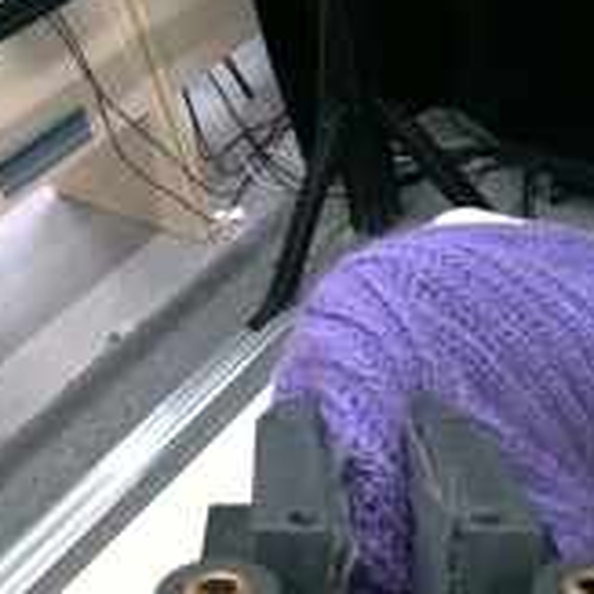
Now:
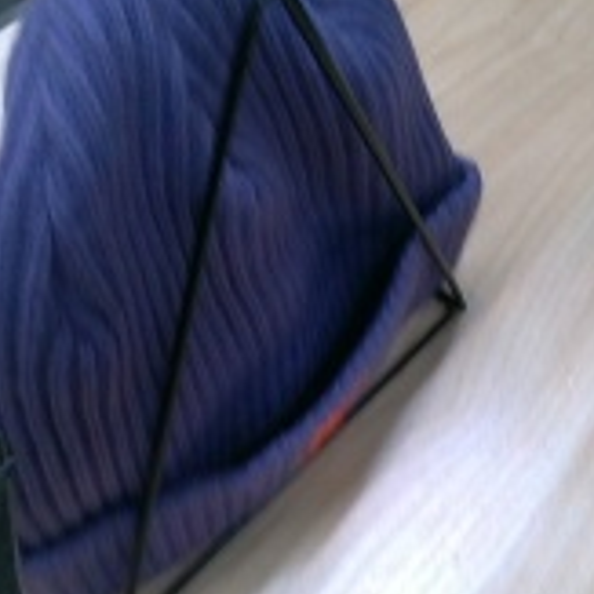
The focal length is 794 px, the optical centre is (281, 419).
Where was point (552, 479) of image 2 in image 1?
out of view
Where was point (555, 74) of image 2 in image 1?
out of view
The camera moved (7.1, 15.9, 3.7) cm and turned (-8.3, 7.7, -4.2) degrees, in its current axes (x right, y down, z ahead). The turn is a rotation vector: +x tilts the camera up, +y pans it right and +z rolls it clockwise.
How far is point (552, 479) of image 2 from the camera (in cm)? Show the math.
In image 1: out of view, so can't triangulate
Depth ~ 28.9 cm
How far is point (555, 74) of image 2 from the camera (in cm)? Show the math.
In image 1: out of view, so can't triangulate
Depth ~ 42.1 cm
